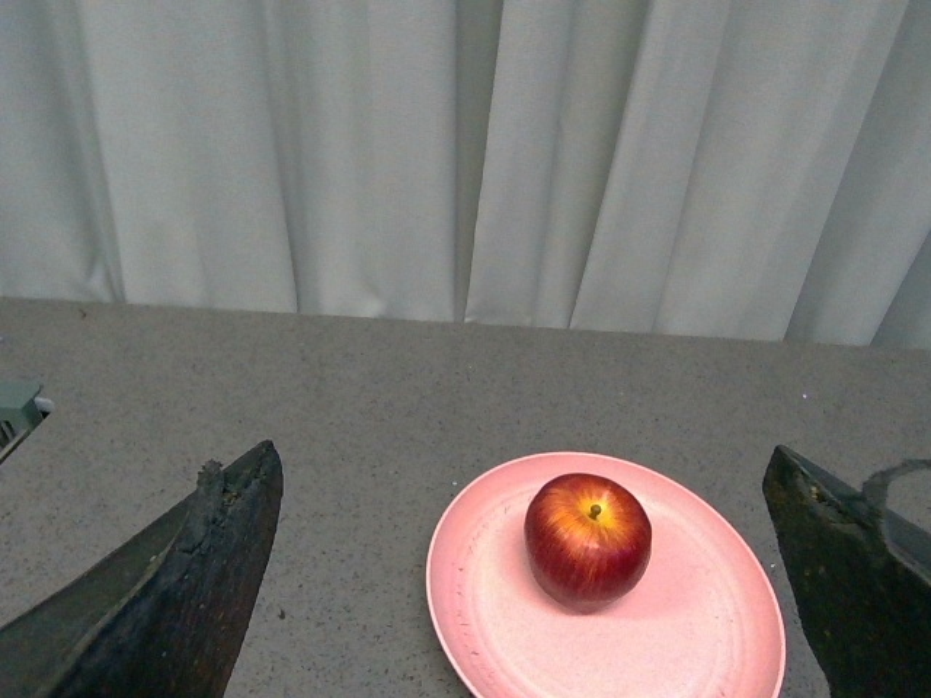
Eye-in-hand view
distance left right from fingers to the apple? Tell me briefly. 65 millimetres to the right, approximately.
